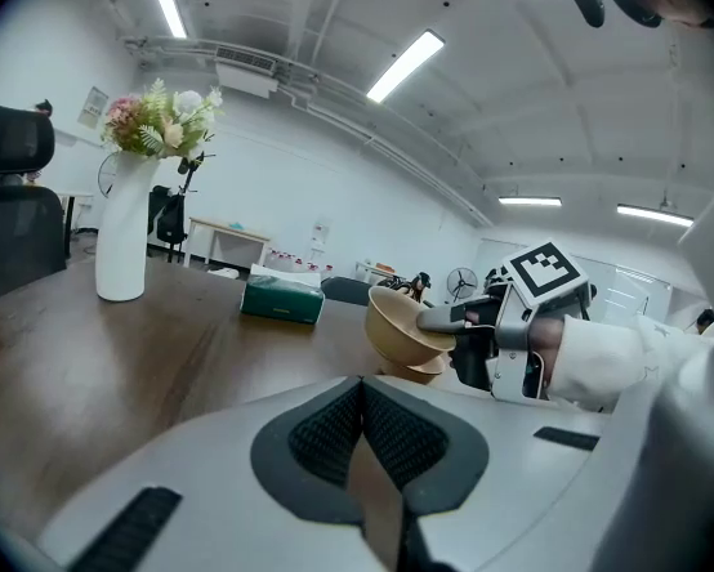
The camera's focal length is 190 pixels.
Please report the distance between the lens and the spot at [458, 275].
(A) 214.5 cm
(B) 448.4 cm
B

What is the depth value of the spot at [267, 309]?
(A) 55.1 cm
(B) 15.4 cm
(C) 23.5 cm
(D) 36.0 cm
D

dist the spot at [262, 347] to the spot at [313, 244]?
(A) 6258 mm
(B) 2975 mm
B

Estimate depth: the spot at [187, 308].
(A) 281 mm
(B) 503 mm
A

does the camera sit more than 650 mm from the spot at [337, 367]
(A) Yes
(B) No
B

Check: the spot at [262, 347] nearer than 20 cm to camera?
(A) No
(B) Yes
A

